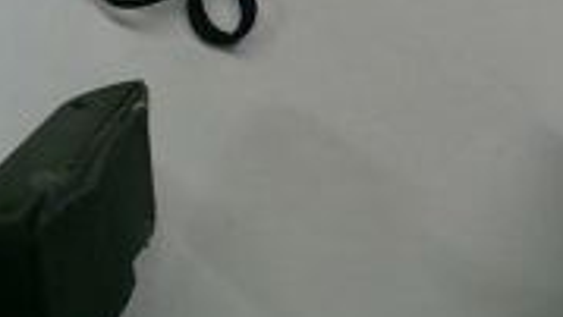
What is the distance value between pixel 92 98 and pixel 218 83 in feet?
0.122

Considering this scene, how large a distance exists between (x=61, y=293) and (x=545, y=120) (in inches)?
3.35

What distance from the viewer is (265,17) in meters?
0.128

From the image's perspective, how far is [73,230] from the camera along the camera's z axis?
0.073 metres

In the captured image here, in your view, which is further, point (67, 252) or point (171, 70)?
point (171, 70)

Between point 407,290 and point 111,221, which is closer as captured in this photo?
point 111,221

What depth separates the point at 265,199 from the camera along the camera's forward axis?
120 millimetres

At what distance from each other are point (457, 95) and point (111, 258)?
0.221 feet

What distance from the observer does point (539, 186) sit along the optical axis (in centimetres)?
11.5

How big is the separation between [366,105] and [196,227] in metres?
0.037

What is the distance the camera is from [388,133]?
120mm

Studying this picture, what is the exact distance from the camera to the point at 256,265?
0.117 metres

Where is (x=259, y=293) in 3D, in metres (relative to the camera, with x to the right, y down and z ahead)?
(-0.003, 0.022, 0.116)

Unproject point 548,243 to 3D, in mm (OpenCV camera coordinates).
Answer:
(45, 14, 113)

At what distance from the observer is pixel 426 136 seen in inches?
4.70

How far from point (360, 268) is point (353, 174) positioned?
0.052ft

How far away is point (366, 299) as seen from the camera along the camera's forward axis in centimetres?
11.4

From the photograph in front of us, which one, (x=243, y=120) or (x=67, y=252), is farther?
(x=243, y=120)

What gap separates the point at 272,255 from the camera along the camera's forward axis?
0.117 m

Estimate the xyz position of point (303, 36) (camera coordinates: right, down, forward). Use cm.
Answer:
(0.4, -2.3, 12.6)
